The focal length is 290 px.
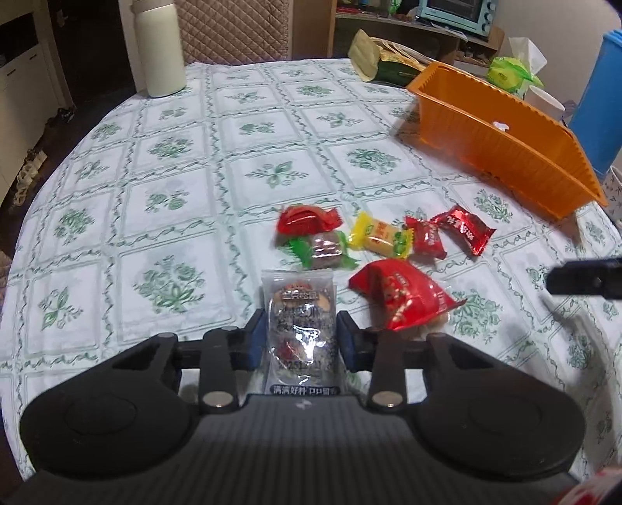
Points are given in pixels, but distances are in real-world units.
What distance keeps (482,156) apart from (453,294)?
184 mm

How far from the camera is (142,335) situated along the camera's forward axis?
0.162 metres

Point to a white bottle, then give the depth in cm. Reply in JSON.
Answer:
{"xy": [159, 47], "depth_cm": 30.9}

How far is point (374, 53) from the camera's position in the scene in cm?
38.7

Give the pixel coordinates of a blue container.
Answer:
[607,97]

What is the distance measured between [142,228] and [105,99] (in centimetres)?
282.9

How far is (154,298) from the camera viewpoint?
0.178m

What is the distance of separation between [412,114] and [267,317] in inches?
13.71

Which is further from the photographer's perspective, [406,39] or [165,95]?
[406,39]

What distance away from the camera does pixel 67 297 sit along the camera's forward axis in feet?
0.555

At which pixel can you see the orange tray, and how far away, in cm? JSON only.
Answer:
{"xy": [505, 155], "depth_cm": 24.6}

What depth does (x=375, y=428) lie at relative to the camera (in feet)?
0.165

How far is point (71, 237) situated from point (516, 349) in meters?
0.382

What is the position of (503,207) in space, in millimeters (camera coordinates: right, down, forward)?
(211, -40, 251)

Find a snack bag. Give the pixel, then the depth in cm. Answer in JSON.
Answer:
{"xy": [385, 62], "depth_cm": 37.8}

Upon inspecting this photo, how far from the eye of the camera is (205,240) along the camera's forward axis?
0.685ft

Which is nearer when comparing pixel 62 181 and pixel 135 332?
pixel 135 332

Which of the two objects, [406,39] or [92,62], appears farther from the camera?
[92,62]

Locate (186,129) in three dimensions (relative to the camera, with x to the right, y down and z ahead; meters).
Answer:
(-0.137, -0.137, 0.303)

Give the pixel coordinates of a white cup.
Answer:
(544,101)

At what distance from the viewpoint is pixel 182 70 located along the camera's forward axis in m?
0.368

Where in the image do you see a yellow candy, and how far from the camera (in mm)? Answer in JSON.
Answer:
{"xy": [383, 235], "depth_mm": 205}

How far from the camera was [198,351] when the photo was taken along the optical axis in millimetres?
88
